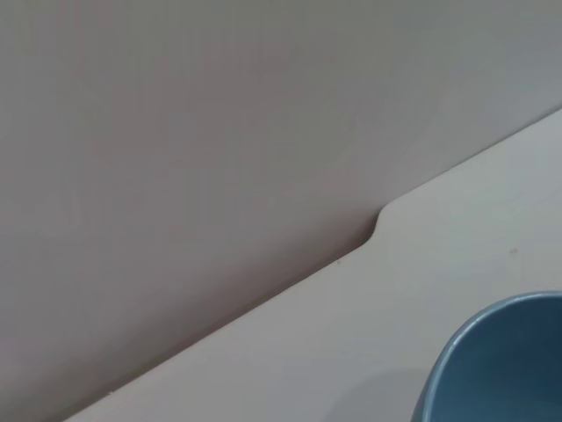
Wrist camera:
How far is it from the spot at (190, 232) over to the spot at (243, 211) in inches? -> 1.5 inches
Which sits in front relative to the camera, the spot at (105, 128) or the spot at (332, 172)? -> the spot at (105, 128)
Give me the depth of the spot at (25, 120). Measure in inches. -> 8.7 inches
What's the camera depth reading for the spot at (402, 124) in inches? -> 16.1 inches
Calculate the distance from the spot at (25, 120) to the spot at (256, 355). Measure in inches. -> 7.8 inches
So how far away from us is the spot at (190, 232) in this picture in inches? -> 12.6 inches
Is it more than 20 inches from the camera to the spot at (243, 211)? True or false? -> false
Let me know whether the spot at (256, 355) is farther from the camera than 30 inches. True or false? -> false
